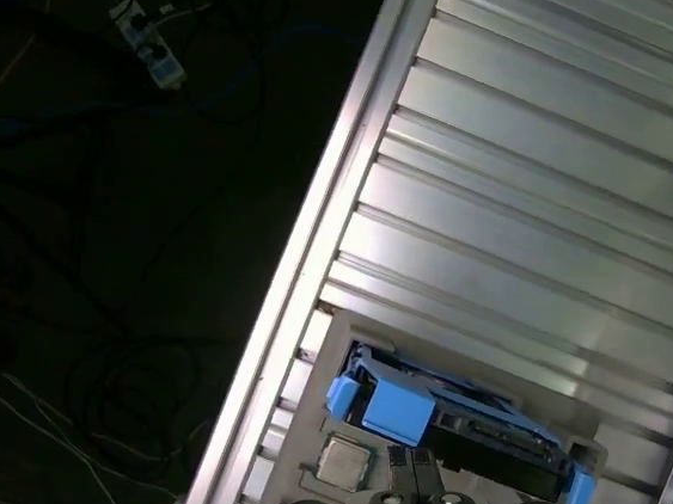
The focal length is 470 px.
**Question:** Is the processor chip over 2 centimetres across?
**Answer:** yes

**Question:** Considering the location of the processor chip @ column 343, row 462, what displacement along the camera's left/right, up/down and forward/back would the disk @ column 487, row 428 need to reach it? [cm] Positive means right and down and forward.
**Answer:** -7.3, +6.4, +13.1

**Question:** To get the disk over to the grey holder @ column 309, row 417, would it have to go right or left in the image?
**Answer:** left

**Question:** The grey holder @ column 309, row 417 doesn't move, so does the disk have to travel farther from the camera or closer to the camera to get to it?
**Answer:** farther

